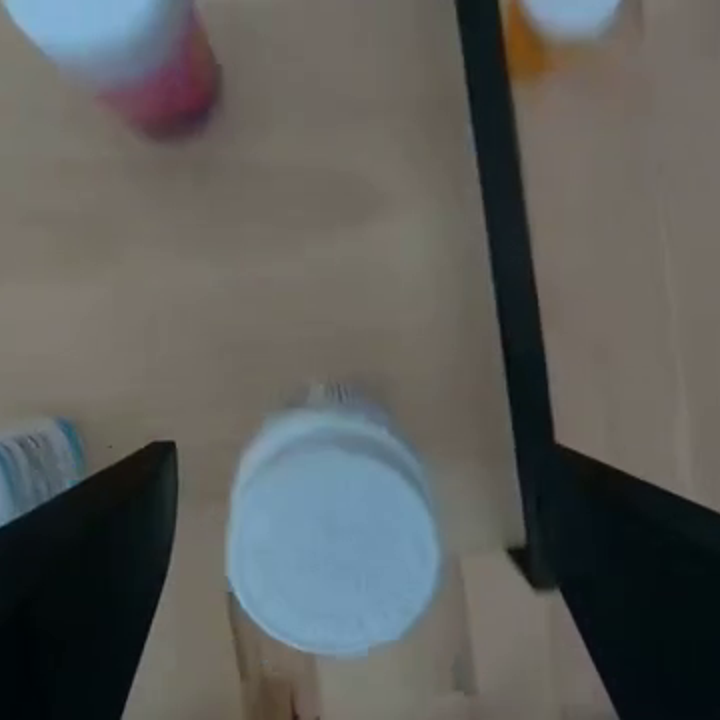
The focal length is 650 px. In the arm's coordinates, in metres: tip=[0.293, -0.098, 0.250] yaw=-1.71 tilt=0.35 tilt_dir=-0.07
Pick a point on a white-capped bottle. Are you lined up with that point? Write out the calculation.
White-capped bottle: pixel (331, 539)
Where the gripper would land: (361, 459)
Error right in the picture ≈ -0.007 m
Error up in the picture ≈ -0.017 m
Picture right, in the arm's axes = (cos(yaw), sin(yaw)) = (cos(-1.71), sin(-1.71)) = (-0.139, -0.990)
Picture up, in the arm's axes = (-sin(yaw), cos(yaw)) = (0.990, -0.139)
Move = error right · picture right + error up · picture up = -0.007 · (-0.139, -0.990) + (-0.017) · (0.990, -0.139) = (-0.016, 0.009) m
Goal = tip + move = (0.293, -0.098) + (-0.016, 0.009) = (0.277, -0.089) m
Length of the move = √((-0.016)² + 0.009²) = 0.018 m
Lined up (within 0.02 m)? 0.018 < 0.02, so yes
